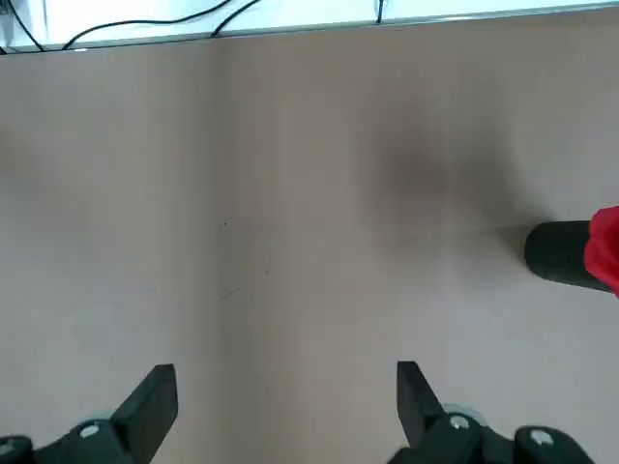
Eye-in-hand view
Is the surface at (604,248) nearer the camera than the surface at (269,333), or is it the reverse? The surface at (604,248).
